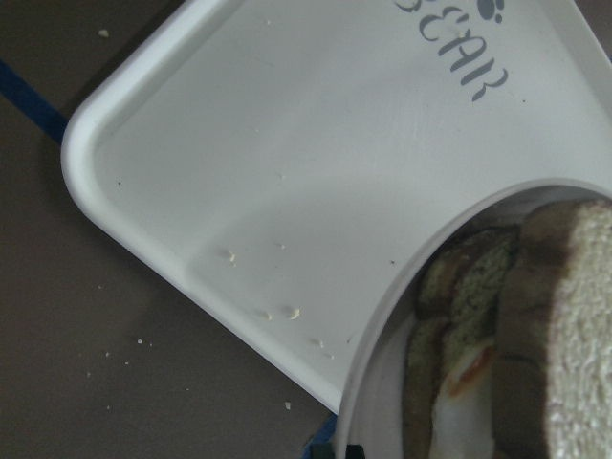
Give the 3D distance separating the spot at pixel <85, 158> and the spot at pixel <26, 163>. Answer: 0.024 m
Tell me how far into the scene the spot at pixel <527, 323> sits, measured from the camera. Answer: 0.140 m
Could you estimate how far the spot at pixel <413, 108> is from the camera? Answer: 0.242 m
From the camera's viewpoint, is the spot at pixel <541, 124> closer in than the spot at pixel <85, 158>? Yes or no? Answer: no
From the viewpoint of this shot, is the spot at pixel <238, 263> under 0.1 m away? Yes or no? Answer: no
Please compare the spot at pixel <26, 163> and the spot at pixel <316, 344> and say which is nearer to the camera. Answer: the spot at pixel <26, 163>
